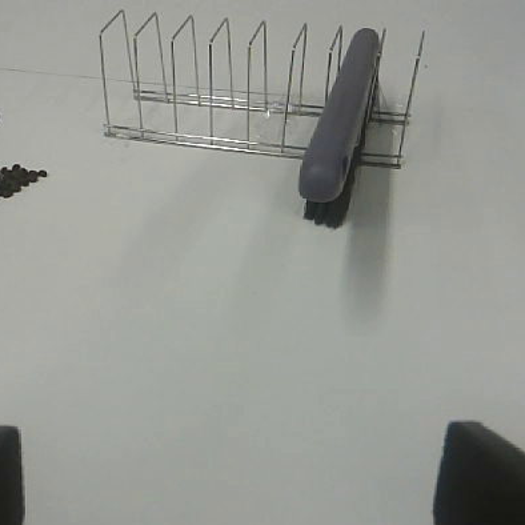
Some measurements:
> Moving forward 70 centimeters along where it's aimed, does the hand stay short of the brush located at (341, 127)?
No
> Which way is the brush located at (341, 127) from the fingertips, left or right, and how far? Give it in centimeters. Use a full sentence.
With respect to the gripper tips, the lateral displacement of the brush located at (341, 127) is 8.9 centimeters to the right.
